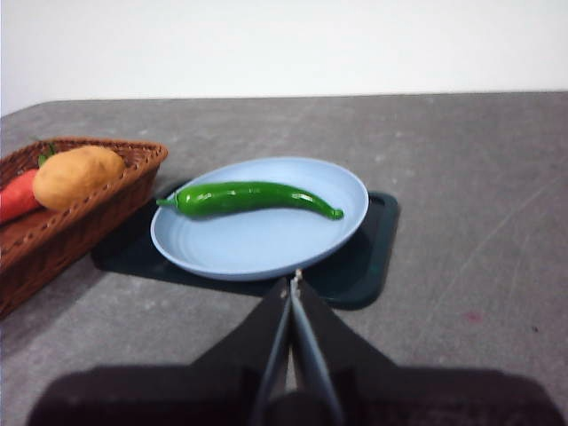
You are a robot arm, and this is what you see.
In this image, the depth of point (x=541, y=52) is roughly 61 centimetres.
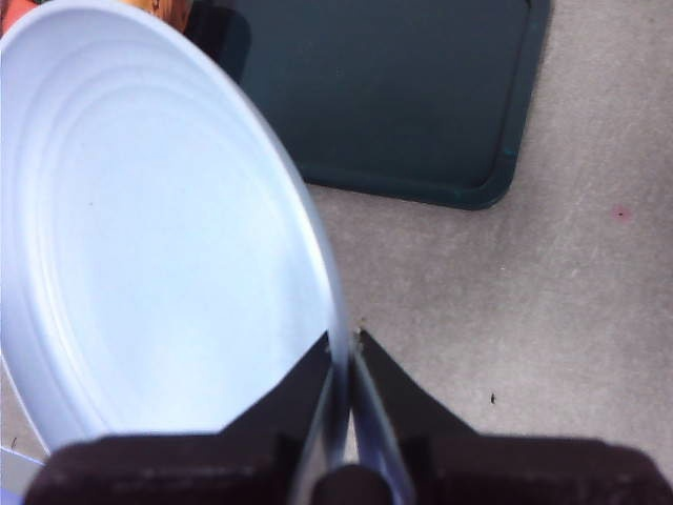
In this image, the depth of point (x=461, y=145) is roughly 31 centimetres.
